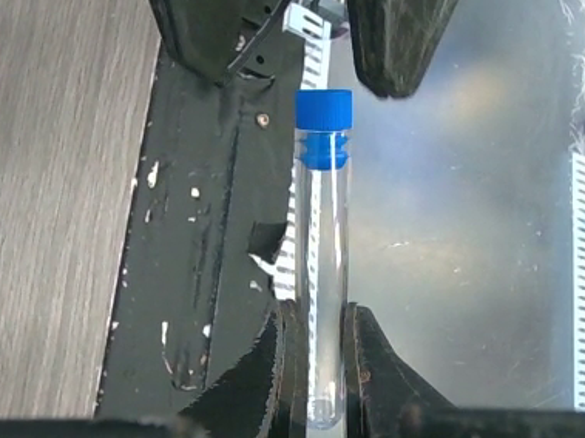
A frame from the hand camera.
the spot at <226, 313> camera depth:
38.5 centimetres
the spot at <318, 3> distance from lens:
47.8 centimetres
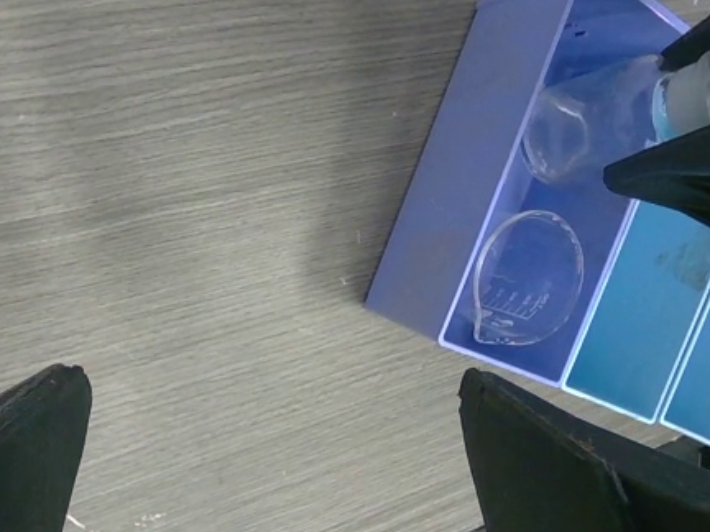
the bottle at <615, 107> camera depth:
26.2 centimetres
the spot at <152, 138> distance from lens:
26.8 centimetres
